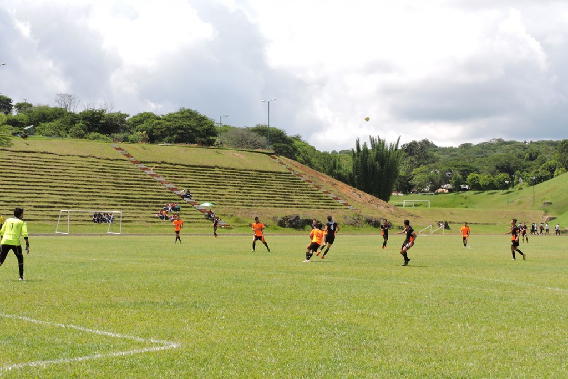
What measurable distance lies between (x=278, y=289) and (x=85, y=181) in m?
59.6

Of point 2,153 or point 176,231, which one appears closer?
point 176,231

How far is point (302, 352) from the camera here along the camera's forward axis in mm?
8070

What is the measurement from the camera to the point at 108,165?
77500 millimetres

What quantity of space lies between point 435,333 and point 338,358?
7.70 feet

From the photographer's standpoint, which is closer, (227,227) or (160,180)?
(227,227)

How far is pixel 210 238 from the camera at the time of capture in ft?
151

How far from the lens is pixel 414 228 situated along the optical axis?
2945 inches

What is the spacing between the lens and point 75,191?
65.1 metres

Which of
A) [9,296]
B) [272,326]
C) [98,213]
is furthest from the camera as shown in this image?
[98,213]

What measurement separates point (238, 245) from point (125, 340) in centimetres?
2703

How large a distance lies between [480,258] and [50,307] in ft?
67.8

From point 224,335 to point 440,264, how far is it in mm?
15846

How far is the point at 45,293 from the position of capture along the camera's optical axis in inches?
520

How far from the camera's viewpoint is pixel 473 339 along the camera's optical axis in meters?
8.99

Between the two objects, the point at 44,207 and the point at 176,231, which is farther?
the point at 44,207

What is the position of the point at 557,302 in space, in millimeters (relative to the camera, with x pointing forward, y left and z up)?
(12828, -5838, -2413)

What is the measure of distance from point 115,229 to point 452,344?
50217 millimetres

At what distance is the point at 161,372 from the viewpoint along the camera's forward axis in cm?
708

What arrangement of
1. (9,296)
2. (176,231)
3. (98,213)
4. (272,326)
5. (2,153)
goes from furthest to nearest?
(2,153) → (98,213) → (176,231) → (9,296) → (272,326)

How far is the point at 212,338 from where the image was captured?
8.81 metres

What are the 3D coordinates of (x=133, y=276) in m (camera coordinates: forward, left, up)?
(16.66, 4.17, -2.41)

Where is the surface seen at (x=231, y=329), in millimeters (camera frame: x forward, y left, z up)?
(9508, 829, -2209)
